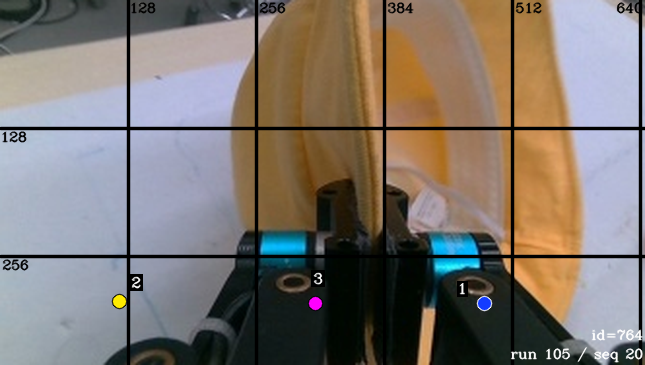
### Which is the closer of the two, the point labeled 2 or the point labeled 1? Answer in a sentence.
The nearer one is the point labeled 1.

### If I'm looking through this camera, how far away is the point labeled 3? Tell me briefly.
Looks like 2.6 inches.

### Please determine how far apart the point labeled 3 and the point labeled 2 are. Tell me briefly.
Best guess: 6.0 inches.

